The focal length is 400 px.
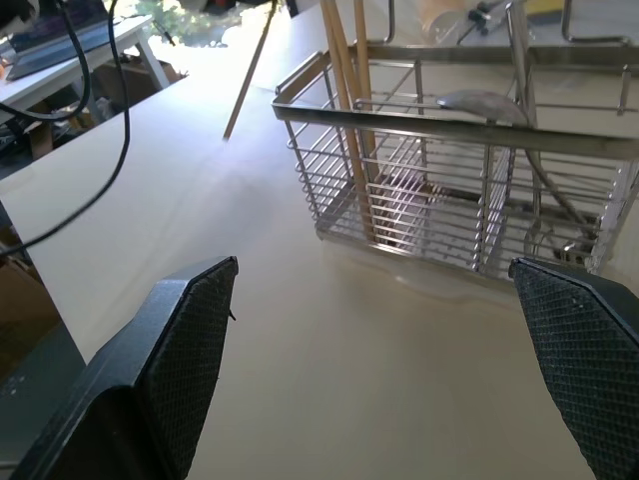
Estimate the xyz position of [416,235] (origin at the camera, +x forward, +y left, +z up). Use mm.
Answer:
(308, -80, 3)

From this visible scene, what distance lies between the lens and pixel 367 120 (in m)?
0.216

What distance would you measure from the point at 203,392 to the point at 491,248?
0.840 ft

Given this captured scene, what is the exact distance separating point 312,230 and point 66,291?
260 mm

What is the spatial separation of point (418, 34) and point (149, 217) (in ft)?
1.465

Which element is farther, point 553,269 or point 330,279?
point 330,279

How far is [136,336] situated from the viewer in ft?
0.210

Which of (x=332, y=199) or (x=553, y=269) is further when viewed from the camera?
(x=332, y=199)

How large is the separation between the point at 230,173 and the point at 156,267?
148 millimetres

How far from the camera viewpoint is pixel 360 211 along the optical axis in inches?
12.56

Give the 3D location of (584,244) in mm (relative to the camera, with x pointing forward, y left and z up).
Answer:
(243, -168, -3)

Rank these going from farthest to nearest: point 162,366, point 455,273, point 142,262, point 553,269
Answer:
point 142,262
point 455,273
point 553,269
point 162,366

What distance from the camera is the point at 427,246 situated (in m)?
0.323

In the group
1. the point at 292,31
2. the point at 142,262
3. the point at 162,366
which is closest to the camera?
the point at 162,366

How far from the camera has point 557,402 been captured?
3.18 inches

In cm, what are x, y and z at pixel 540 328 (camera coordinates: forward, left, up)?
(8.9, -5.1, -2.0)

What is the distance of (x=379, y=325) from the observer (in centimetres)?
28.5

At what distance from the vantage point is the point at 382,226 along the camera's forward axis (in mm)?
314

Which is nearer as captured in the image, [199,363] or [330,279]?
[199,363]

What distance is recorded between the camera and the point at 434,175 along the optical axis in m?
0.371

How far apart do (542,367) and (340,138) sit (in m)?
0.240

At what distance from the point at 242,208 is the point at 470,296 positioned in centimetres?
24.8

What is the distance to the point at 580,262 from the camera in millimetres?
249
